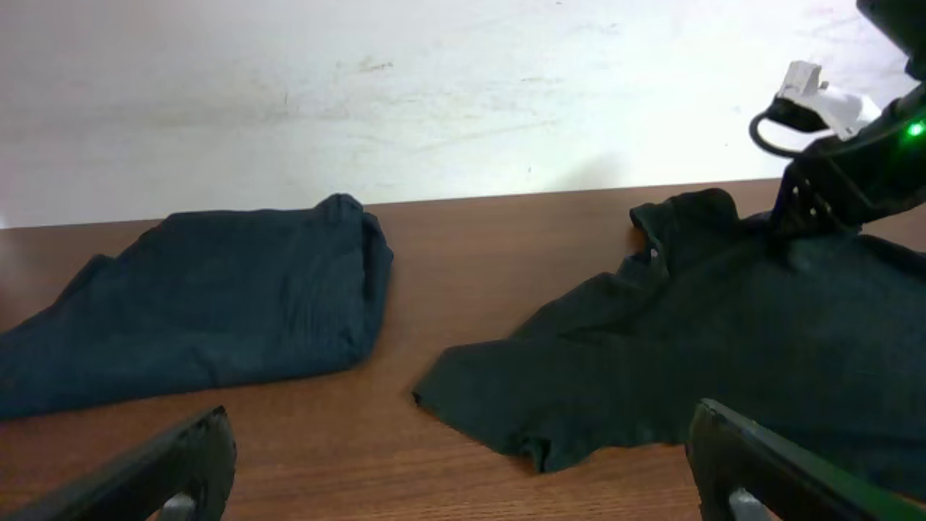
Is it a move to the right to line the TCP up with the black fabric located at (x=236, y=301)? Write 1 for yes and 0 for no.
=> 0
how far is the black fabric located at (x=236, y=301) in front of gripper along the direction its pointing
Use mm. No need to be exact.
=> 246 mm along the approach axis.
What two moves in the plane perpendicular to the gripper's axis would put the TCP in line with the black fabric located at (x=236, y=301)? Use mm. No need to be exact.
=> Go 180 mm to the left and 119 mm down.
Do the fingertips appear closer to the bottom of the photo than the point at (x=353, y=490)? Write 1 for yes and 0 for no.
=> 0.
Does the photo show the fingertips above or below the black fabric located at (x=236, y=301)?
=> The fingertips appear below the black fabric located at (x=236, y=301) in the photo.
